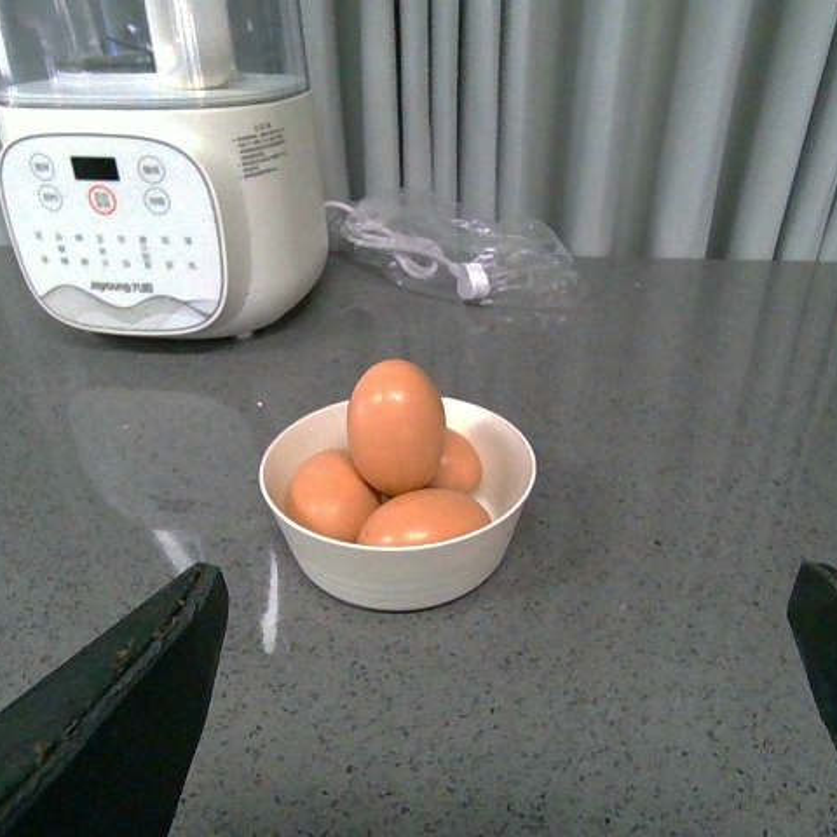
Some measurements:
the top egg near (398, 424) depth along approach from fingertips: 17.1 cm.
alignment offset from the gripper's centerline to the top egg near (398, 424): 2.5 cm left and 7.2 cm down.
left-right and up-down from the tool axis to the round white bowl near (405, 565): 2.1 cm left and 10.7 cm down.
